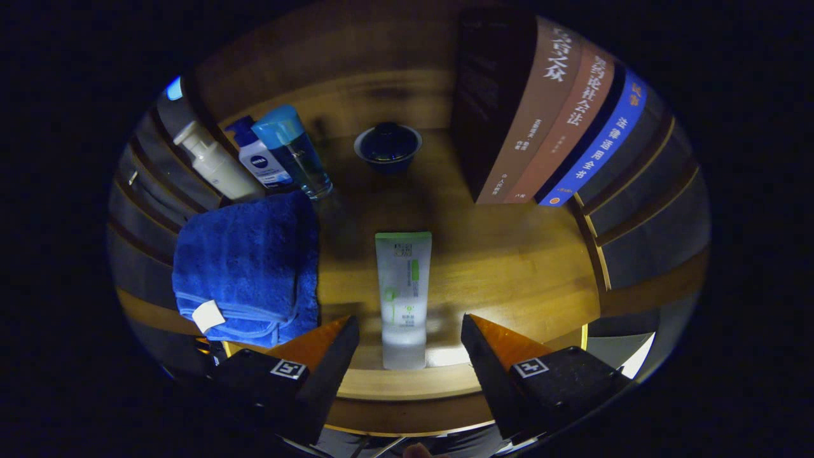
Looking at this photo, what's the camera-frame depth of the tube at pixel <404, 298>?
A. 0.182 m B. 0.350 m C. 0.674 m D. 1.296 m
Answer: A
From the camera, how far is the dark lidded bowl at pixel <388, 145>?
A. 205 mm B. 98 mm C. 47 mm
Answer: A
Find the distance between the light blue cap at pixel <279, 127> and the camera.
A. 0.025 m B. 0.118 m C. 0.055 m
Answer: B
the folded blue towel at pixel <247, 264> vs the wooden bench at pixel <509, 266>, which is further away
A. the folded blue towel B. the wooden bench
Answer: B
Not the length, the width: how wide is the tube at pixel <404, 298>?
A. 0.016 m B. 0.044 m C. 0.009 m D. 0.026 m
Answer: B
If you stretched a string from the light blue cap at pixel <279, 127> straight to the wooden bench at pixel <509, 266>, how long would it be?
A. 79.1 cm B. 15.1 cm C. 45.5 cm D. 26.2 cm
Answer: D
